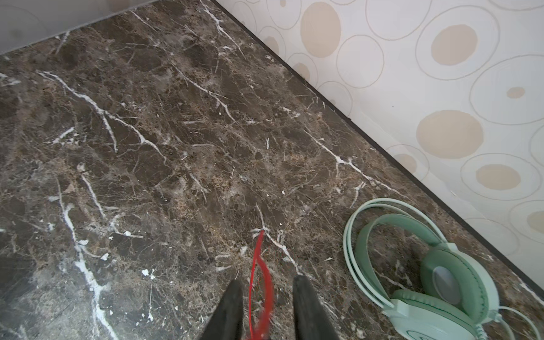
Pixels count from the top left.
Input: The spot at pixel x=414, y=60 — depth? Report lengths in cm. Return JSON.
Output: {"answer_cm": 38.7}
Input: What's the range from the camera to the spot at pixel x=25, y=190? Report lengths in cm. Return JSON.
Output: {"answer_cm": 32.2}
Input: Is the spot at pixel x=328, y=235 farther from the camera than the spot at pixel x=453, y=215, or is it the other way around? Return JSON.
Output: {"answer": "spot at pixel x=453, y=215"}
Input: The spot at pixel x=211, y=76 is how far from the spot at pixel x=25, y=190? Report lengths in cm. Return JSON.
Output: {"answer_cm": 37.4}
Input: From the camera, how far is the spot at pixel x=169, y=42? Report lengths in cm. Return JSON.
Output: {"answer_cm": 49.7}
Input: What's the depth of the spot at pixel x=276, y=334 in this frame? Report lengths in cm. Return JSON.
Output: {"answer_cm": 31.8}
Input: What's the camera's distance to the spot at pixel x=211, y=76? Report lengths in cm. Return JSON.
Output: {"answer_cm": 48.3}
